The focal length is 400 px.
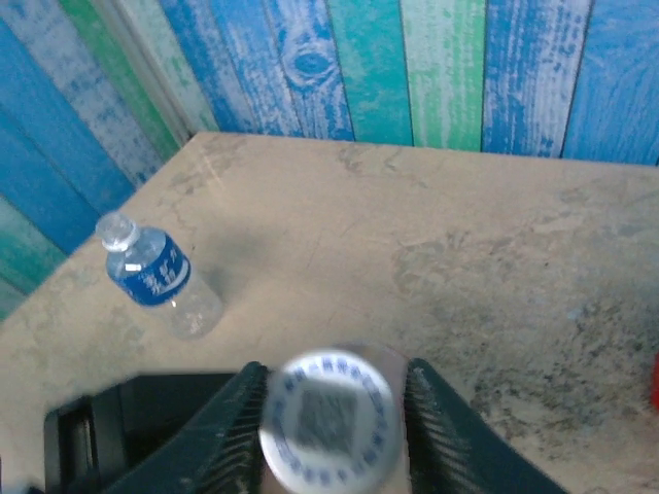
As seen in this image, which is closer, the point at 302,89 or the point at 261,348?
the point at 261,348

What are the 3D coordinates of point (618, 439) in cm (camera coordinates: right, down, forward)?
(20.3, 13.7, 28.0)

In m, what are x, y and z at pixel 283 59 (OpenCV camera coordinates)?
(-0.066, -0.268, 0.580)

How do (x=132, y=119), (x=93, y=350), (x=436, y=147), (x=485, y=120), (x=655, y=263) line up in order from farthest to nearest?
(x=132, y=119)
(x=436, y=147)
(x=485, y=120)
(x=93, y=350)
(x=655, y=263)

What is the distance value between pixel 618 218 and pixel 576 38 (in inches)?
7.28

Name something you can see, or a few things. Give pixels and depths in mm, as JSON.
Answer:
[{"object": "white cap", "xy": [330, 422], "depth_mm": 80}]

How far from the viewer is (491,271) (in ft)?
1.30

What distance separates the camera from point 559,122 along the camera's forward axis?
0.46m

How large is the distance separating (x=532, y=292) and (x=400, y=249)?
0.14m

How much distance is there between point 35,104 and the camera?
0.57 meters

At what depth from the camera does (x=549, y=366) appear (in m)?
0.32

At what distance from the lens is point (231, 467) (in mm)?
67

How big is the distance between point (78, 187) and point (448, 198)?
576mm

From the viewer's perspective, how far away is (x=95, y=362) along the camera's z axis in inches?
17.59

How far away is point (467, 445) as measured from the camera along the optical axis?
0.06 metres

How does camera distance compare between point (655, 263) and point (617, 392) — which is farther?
point (655, 263)

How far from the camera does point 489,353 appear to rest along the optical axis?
13.55 inches

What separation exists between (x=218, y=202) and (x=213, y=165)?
0.10 metres
